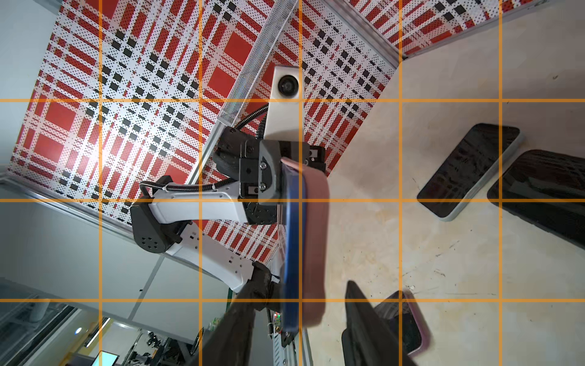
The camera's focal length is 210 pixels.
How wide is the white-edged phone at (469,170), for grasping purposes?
roughly 0.072 metres
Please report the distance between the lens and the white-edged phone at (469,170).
roughly 0.300 metres
